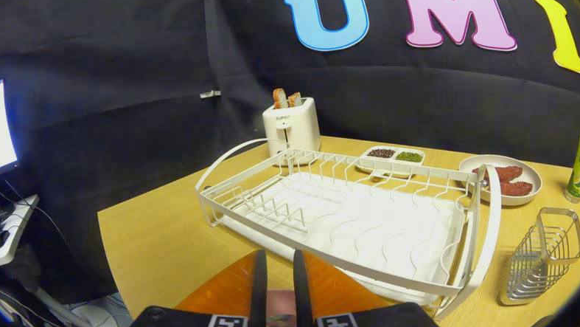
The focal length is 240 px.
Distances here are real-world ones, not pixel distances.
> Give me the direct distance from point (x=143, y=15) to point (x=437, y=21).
42.5 in
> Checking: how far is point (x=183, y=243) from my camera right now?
13.8 in
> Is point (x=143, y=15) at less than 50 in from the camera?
Yes
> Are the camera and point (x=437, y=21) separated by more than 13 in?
Yes
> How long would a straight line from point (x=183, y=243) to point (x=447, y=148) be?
29.3 in
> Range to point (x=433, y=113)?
24.2 in
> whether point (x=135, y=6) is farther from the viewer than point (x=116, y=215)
Yes
